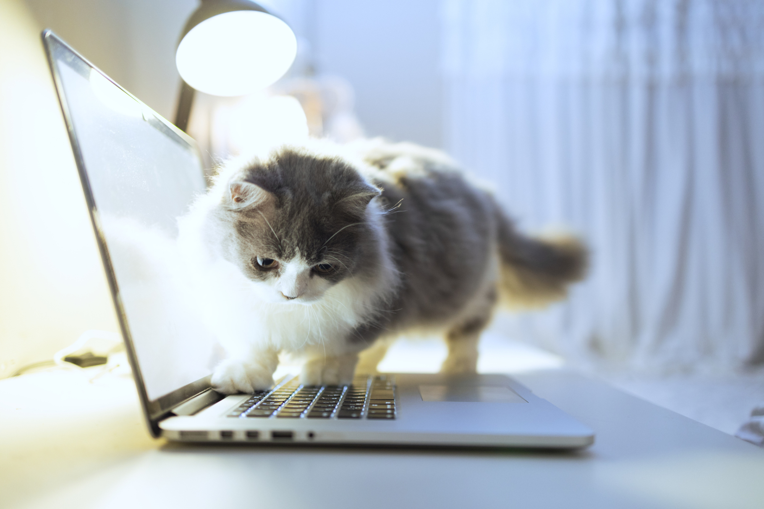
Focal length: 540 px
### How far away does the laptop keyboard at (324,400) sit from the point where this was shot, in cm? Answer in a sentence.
I'd estimate 33 centimetres.

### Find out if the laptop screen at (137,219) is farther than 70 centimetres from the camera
no

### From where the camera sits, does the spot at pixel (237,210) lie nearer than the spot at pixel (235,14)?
yes

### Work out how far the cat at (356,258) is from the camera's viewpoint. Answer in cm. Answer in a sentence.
I'd say 39 centimetres.

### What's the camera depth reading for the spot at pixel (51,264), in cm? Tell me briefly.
42 centimetres or so.

